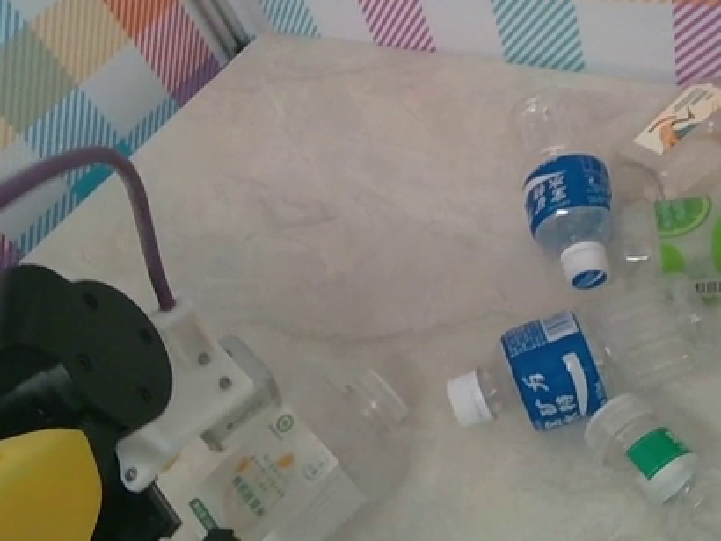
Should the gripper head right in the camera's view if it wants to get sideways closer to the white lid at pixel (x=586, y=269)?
Yes.

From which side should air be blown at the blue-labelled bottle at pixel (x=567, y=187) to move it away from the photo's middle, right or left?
Left.

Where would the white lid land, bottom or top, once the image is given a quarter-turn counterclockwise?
Top.

